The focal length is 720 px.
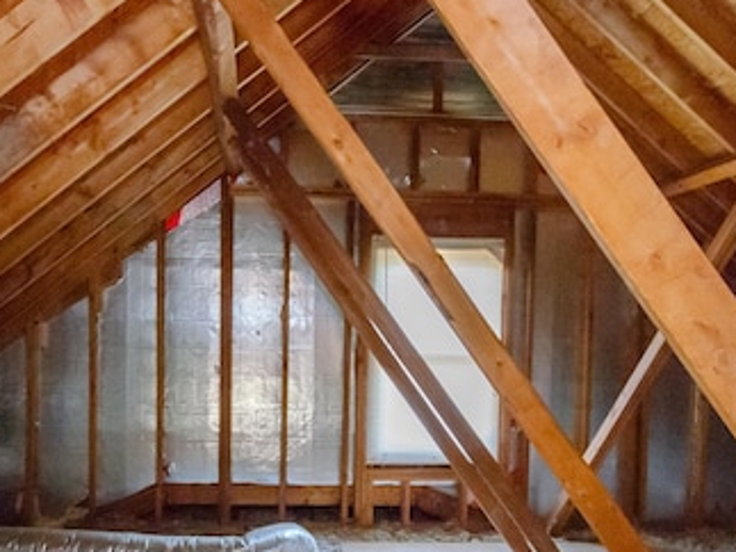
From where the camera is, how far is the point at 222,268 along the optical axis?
4.86m

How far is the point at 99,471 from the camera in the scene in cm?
469

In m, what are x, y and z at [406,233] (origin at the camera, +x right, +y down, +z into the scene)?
(0.13, -0.14, 2.51)

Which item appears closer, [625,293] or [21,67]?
[21,67]

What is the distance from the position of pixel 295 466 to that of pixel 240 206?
185 centimetres

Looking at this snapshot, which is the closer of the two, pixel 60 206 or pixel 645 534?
pixel 60 206

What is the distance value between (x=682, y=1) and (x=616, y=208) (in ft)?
8.44

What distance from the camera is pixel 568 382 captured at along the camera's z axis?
520 cm

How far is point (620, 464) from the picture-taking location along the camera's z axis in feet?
17.1

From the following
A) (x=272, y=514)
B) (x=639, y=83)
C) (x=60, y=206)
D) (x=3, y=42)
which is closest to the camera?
(x=3, y=42)

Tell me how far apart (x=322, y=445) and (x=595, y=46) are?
301cm

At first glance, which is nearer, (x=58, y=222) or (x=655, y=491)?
(x=58, y=222)

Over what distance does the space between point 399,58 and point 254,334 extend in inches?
82.9

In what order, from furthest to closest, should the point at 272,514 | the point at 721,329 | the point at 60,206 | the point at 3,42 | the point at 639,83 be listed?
the point at 272,514, the point at 639,83, the point at 60,206, the point at 3,42, the point at 721,329

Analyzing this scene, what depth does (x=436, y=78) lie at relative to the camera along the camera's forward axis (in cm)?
512

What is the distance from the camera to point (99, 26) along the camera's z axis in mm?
2134

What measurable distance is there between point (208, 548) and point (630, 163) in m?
3.28

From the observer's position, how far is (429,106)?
202 inches

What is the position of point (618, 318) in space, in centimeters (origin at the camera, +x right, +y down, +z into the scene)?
(177, 32, 525)

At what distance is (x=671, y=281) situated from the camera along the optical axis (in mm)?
1166

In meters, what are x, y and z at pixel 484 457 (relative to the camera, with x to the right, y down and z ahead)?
(0.52, 0.82, 3.20)

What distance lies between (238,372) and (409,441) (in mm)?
2148

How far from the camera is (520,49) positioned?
118 cm
